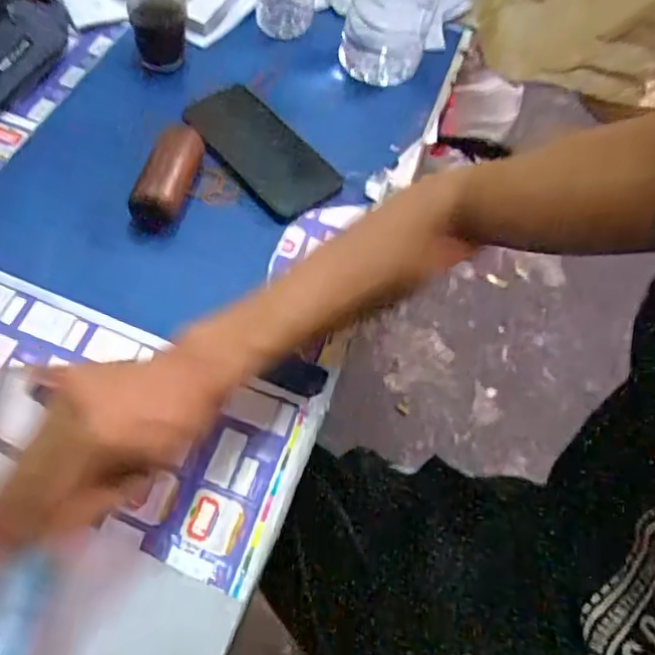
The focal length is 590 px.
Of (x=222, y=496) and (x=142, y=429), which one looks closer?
(x=142, y=429)

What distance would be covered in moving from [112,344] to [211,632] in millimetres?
212

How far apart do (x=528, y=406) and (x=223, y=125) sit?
102.6 centimetres

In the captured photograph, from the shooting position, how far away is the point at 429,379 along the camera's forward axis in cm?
136.2

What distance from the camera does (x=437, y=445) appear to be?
4.384 feet

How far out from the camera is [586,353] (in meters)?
1.38

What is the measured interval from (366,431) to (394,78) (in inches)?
33.18

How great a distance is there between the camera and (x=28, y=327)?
1.437ft

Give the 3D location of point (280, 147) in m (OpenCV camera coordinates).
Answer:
(-0.049, -0.173, 0.557)

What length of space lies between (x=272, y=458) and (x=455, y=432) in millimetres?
980

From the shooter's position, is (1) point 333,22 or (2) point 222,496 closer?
(2) point 222,496

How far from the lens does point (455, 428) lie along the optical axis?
1345 millimetres

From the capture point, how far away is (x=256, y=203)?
21.07 inches

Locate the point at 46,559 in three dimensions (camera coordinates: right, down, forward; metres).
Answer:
(-0.143, 0.117, 0.287)

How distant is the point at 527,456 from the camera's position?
133.6 centimetres

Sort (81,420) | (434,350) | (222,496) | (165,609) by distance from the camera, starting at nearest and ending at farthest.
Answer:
(81,420) < (165,609) < (222,496) < (434,350)

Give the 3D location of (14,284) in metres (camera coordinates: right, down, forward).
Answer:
(-0.261, -0.036, 0.455)

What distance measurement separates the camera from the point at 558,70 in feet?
2.22

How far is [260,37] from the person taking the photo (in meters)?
0.65

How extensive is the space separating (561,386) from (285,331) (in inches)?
44.35

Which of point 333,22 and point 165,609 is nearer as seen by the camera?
point 165,609

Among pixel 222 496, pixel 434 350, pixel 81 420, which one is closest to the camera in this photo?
pixel 81 420

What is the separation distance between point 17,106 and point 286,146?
0.28 meters
